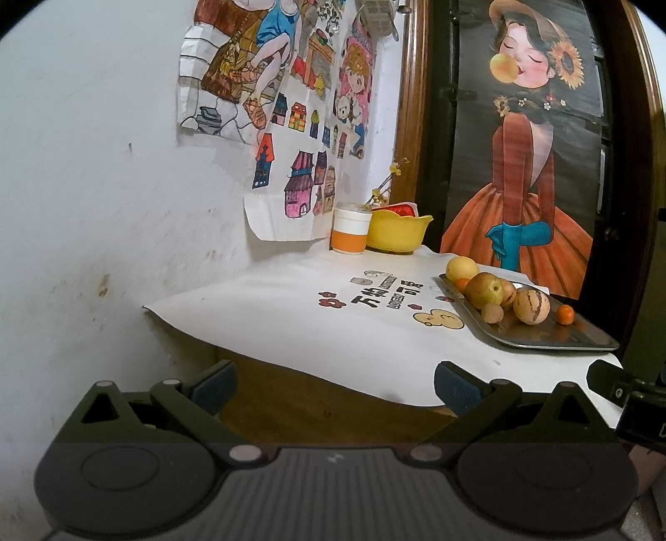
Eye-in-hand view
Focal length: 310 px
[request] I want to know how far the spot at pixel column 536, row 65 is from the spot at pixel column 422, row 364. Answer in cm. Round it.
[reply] 128
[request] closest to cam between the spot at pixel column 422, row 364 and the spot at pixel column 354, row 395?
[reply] spot at pixel column 354, row 395
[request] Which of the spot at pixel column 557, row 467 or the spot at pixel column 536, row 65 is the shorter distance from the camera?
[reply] spot at pixel column 557, row 467
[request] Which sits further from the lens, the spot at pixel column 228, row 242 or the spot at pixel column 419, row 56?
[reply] spot at pixel column 419, row 56
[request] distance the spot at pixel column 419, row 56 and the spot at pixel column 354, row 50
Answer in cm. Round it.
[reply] 32
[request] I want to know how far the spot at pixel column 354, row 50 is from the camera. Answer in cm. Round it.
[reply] 58
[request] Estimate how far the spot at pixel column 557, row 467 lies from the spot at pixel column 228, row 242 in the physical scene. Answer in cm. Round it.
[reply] 39
